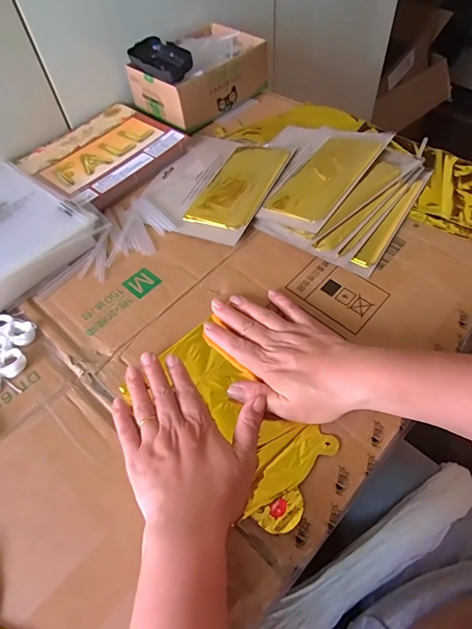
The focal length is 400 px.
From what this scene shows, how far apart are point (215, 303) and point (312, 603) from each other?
0.33m

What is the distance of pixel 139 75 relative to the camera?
58.7 centimetres

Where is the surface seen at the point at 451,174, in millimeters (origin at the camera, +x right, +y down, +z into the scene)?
(279, -182, 516)

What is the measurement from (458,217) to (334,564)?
0.43m

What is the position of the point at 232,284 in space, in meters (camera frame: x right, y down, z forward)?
(-0.004, -0.033, 0.437)

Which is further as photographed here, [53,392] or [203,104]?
[203,104]

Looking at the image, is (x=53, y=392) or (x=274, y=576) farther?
(x=53, y=392)

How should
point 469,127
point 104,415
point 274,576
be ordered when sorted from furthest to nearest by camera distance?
point 469,127 > point 104,415 > point 274,576

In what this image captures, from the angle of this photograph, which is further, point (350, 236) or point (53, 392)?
point (350, 236)

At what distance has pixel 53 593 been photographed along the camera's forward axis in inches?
11.41

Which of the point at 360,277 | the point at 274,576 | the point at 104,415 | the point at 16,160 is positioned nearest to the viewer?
the point at 274,576

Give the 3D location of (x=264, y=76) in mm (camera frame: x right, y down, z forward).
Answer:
(46, -387, 648)

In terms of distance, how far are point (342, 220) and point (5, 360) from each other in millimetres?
382

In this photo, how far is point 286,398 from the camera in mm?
334

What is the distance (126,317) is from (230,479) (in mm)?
207

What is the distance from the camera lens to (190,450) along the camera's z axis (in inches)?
12.06

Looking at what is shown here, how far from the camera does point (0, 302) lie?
431mm

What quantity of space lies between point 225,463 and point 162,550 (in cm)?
7.3

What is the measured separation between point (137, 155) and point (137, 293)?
23.5cm

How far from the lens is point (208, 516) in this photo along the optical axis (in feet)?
0.88

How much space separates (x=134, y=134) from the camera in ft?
1.92

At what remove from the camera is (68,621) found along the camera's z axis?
28.2 cm

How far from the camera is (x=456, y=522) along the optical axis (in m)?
0.44
